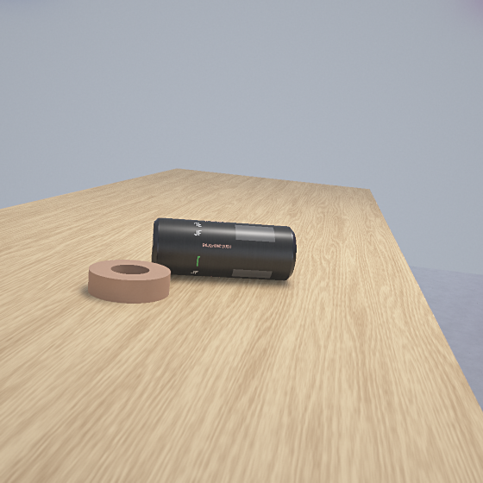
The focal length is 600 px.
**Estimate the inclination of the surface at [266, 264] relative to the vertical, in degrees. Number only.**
13

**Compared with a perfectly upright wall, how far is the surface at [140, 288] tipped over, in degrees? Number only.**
0

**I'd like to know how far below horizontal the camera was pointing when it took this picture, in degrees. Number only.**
11

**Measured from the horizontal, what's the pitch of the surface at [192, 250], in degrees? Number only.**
83

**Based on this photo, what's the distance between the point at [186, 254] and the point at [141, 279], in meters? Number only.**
0.078

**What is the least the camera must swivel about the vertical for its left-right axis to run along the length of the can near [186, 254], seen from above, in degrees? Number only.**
8

